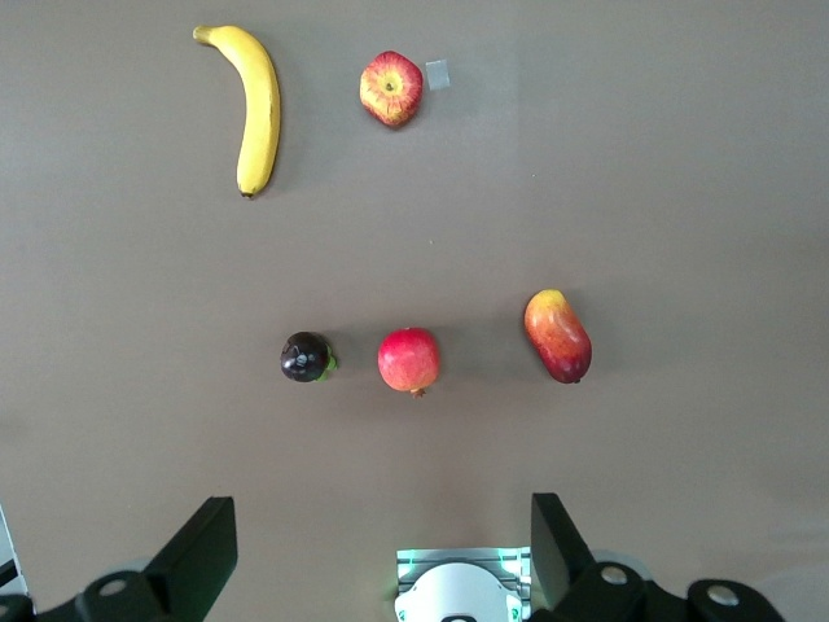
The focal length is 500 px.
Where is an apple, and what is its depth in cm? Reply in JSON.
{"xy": [393, 78], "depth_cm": 52.9}
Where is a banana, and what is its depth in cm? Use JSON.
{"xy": [235, 42], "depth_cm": 54.8}
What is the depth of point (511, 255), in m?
0.623
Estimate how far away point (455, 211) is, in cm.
61.3
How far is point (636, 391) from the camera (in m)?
0.664
